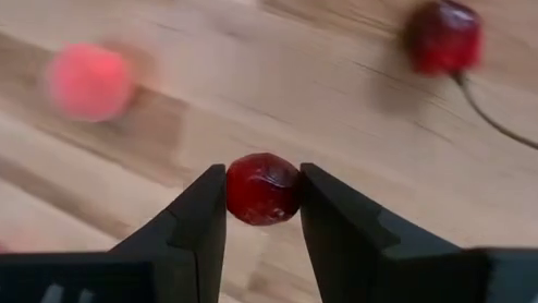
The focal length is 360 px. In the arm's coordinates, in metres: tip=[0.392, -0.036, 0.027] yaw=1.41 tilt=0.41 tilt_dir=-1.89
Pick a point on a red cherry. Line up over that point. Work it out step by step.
Red cherry: pixel (264, 186)
Spot straight below the gripper: (267, 178)
Offset right in the picture ≈ 0.002 m
Offset up in the picture ≈ 0.003 m
Picture right, in the arm's axes = (cos(yaw), sin(yaw)) = (cos(1.41), sin(1.41)) = (0.160, 0.987)
Picture up, in the arm's axes = (-sin(yaw), cos(yaw)) = (-0.987, 0.160)
Move = offset right × picture right + offset up × picture up = 0.002 × (0.160, 0.987) + 0.003 × (-0.987, 0.160) = (-0.003, 0.002) m
Goal = tip + move = (0.392, -0.036) + (-0.003, 0.002) = (0.389, -0.034) m
Distance to move = √((-0.003)² + 0.002²) = 0.004 m
Lined up to begin with (within 0.02 m)? 0.004 < 0.02, so yes
